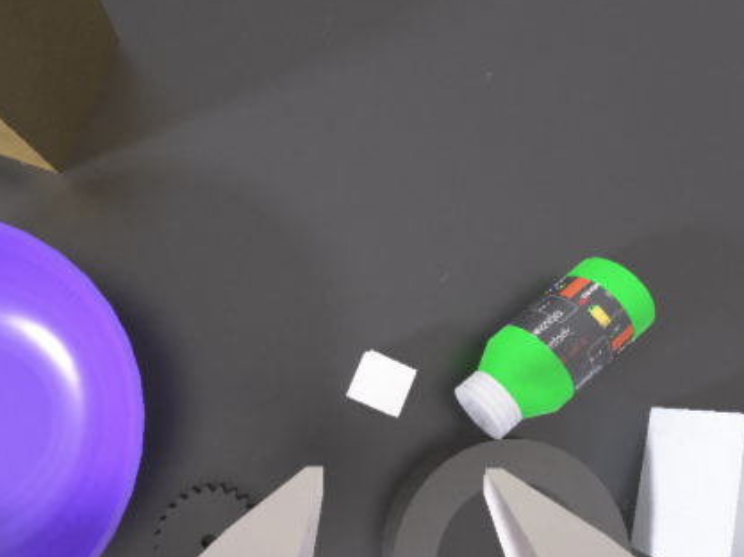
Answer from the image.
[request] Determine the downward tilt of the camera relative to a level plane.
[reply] about 75 degrees
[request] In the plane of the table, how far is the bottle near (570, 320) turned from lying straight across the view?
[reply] about 38 degrees
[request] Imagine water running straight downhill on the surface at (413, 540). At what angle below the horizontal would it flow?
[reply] about 0 degrees
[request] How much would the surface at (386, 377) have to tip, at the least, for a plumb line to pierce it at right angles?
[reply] about 0 degrees
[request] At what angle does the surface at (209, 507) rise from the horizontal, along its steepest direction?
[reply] about 0 degrees
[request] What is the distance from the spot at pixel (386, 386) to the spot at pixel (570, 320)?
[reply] about 9cm
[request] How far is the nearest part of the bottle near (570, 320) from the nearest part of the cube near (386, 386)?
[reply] about 2cm
